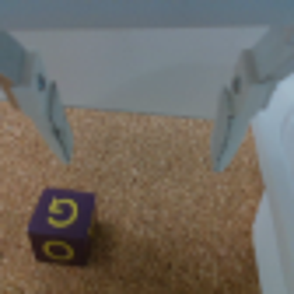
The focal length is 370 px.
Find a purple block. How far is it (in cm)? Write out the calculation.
Location: (61, 225)
Edge pixels: (57, 259), (65, 189)
Span in the image = √((65 - 57)² + (259 - 189)²) = 70 px
True span ≈ 4.3 cm
Depth = focal length × true span / span in the image = 370 × 4.3 / 70 = 22.7 cm
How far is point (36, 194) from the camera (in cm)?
27.9
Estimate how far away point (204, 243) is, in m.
0.26
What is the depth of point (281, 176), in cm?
18.0
